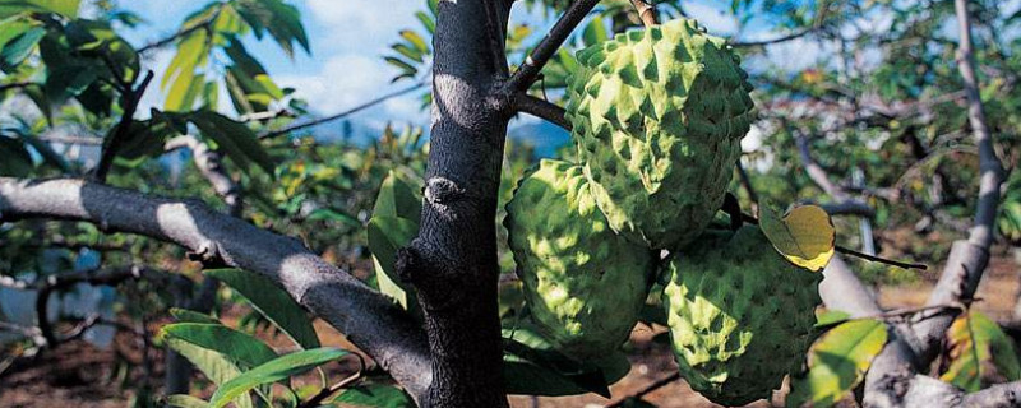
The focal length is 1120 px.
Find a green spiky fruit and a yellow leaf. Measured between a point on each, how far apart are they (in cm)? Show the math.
Green spiky fruit: at (659, 129), depth ≈ 60.5 cm
Yellow leaf: at (800, 235), depth ≈ 61.7 cm
Offset in the image plane ≈ 9.8 cm
Depth offset = 61.7 - 60.5 = 1.2 cm
Total distance = √(offset in the image plane² + depth offset²) = √(9.8² + 1.2²) = 9.9 cm
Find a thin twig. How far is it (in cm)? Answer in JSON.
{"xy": [854, 253], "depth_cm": 64.3}
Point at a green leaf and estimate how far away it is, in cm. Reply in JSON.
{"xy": [554, 367], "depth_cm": 71.6}
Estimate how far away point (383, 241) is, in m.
0.708
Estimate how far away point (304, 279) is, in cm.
72.1
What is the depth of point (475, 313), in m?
0.604
